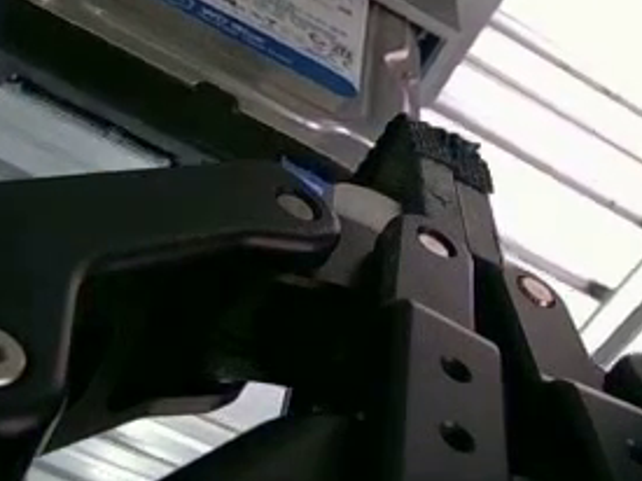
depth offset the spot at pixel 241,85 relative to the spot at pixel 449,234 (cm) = 8.0
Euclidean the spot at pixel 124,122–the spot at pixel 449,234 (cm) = 10.2
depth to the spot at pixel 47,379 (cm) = 7.3
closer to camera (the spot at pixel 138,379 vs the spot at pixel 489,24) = spot at pixel 138,379
